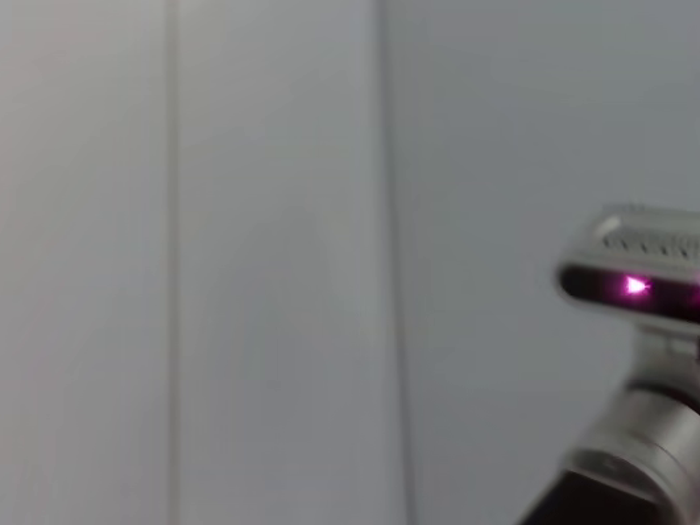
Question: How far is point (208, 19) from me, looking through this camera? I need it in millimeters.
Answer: 686 mm

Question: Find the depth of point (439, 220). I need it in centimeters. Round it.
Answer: 94 cm

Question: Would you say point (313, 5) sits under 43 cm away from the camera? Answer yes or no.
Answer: No

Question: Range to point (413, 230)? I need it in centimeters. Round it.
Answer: 95 cm

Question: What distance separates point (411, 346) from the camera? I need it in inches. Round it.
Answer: 36 in

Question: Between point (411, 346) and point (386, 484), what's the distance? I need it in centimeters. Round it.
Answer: 17 cm

